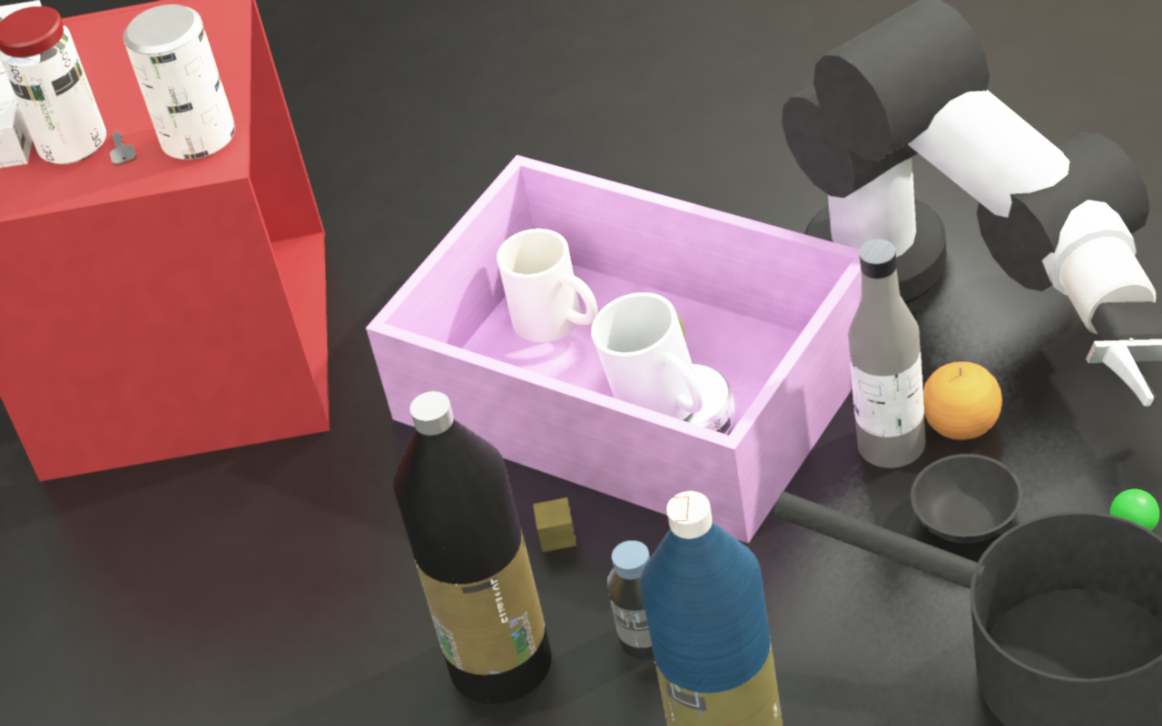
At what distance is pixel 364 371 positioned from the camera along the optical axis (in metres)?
2.19

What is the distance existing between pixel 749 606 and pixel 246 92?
2.320 ft

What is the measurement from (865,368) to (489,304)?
1.449 ft

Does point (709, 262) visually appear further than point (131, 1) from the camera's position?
No

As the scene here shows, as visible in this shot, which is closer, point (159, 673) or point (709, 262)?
point (159, 673)

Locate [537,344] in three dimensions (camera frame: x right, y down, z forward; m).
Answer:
(-0.041, -0.018, 2.179)

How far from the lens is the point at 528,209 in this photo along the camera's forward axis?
7.307 ft

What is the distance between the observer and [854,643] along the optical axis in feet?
6.14

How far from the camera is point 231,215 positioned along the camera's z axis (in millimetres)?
1951

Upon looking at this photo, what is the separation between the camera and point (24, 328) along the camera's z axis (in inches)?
79.40

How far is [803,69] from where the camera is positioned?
2427mm

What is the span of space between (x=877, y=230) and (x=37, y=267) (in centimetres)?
76.4

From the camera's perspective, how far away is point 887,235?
212.3cm

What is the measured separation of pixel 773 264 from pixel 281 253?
0.54m

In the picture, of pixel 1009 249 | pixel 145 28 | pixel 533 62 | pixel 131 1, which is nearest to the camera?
pixel 145 28

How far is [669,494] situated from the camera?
197.9 cm

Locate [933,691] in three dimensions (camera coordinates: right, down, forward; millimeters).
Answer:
(284, 265, 1826)
